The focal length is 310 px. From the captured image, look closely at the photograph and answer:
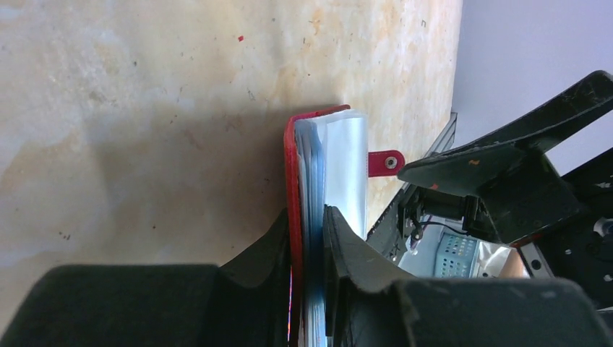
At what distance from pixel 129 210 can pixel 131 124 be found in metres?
0.030

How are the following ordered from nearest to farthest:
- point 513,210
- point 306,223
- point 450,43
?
point 306,223
point 513,210
point 450,43

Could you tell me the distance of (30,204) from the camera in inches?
3.38

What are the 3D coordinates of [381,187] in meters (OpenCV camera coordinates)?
(0.077, 0.016, 0.347)

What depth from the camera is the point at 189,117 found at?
12.4 centimetres

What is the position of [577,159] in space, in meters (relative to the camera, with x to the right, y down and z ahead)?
(0.538, -0.029, 0.624)

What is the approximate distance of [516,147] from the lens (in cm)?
18.2

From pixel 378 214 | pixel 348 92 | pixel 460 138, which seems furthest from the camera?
pixel 460 138

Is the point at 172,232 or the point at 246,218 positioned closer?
the point at 172,232

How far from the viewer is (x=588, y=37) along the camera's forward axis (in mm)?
535

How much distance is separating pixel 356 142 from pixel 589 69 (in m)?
0.599

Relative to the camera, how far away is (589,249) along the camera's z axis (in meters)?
0.172

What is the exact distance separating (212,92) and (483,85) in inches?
26.62

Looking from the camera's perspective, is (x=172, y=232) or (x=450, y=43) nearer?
(x=172, y=232)

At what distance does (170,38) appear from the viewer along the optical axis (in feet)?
0.366

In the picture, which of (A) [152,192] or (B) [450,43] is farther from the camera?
(B) [450,43]

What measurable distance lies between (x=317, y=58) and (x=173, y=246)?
0.136 meters

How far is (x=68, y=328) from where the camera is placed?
0.098 ft

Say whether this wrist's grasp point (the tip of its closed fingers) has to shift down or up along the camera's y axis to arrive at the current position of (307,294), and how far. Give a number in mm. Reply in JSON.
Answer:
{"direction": "down", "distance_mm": 25}

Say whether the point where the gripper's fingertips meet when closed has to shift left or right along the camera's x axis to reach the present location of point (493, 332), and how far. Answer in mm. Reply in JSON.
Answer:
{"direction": "right", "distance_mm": 18}

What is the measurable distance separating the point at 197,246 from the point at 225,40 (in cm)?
9.1

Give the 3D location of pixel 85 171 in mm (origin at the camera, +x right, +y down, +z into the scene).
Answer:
(-70, -1, 96)

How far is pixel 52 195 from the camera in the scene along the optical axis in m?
0.090

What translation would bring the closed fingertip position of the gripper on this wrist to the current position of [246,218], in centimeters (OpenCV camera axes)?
(-3.4, 0.4, 1.5)

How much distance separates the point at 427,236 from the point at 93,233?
24.91 inches

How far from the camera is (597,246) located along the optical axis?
169 millimetres

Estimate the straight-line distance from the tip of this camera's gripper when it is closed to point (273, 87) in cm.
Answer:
6.9
